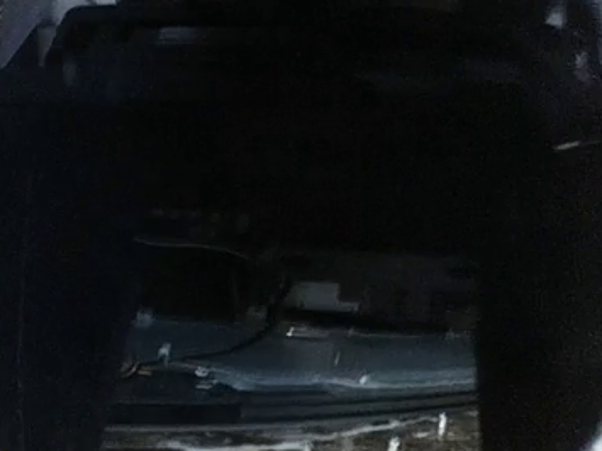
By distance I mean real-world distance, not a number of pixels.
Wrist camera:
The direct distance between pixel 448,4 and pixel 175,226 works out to 6.4 cm.
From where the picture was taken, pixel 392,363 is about 10.3 cm away.
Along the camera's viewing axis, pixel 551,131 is 10.3 cm out.
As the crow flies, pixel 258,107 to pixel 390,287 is 3.9 cm.
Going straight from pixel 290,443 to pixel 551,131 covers 7.6 cm.
